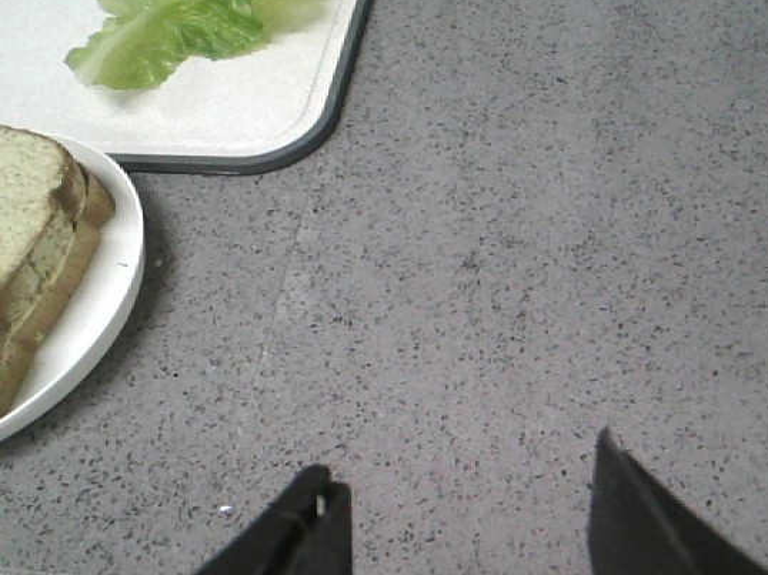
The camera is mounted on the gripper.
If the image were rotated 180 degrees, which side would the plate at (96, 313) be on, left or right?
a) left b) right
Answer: b) right
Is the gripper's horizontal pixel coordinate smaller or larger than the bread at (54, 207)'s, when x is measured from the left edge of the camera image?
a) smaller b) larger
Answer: b) larger
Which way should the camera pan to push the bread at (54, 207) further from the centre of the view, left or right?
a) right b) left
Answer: a) right
